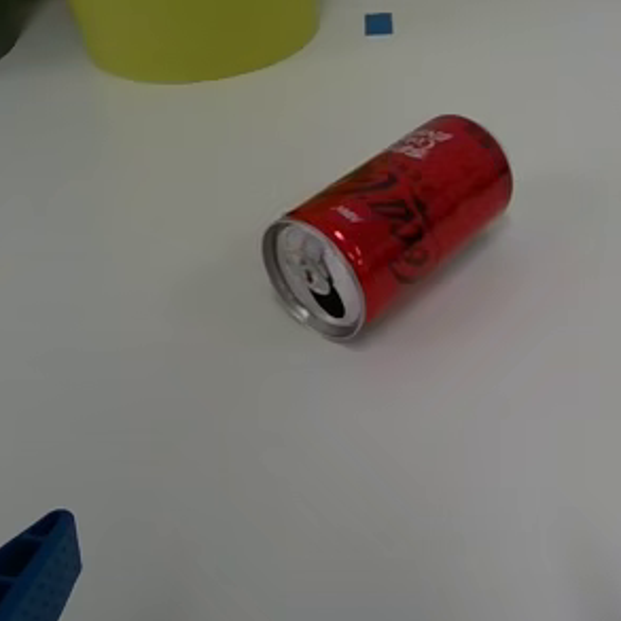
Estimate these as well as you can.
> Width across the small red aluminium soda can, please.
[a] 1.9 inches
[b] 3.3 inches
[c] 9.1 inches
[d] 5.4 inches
a
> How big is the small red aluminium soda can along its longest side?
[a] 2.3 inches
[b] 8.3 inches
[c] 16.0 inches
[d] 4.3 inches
d
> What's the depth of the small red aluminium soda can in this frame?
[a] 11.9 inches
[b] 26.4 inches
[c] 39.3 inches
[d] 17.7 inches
a
